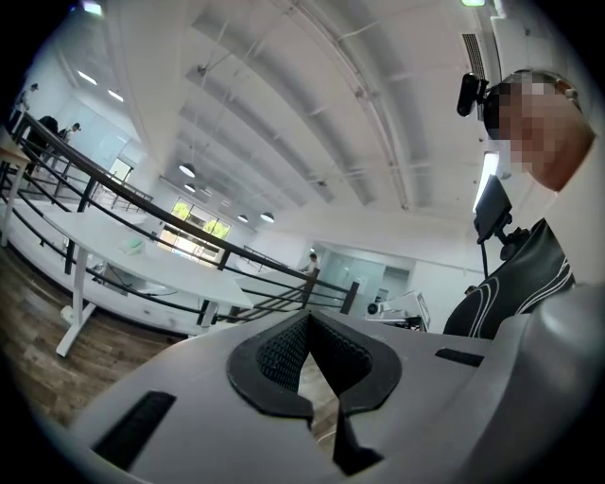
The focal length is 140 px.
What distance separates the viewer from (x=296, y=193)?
5672 mm

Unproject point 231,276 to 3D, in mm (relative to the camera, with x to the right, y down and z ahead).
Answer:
(-685, 321, 1210)

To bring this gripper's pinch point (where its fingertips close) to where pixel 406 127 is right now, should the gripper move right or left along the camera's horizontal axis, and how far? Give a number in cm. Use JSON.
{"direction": "right", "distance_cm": 161.1}

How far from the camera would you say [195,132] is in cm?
342.7

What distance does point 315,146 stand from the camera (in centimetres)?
309.7

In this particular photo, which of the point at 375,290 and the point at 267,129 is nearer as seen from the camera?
the point at 267,129

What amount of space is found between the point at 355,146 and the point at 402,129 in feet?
3.603

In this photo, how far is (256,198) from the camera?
6621 mm

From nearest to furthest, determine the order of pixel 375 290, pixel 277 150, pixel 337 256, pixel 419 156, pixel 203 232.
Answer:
pixel 203 232
pixel 419 156
pixel 277 150
pixel 375 290
pixel 337 256

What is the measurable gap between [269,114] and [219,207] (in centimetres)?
505.5

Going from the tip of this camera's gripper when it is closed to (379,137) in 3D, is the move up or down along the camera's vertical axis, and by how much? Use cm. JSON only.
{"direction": "up", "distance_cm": 181.9}

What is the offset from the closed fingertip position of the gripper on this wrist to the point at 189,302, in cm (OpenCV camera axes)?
(-130.3, 63.2, 115.9)

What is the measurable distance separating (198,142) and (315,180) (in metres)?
4.524

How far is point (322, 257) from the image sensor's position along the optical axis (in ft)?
20.649

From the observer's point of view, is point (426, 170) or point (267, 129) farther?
point (267, 129)

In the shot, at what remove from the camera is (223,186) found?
19.724ft

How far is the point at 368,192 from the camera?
3.762 meters

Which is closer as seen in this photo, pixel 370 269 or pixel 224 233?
pixel 370 269

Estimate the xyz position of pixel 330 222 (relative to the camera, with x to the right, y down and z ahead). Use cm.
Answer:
(84.3, -65.4, 486.4)

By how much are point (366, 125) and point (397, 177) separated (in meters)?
1.190

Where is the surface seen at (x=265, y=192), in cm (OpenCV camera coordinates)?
(-178.5, -216.5, 598.3)

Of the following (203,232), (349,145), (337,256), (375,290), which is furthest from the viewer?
(337,256)

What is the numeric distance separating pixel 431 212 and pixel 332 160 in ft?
9.014

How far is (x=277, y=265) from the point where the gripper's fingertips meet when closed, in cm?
171.3

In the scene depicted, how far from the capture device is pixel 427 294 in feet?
7.661

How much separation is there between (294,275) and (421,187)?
3.215 m

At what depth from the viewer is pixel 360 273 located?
17.715ft
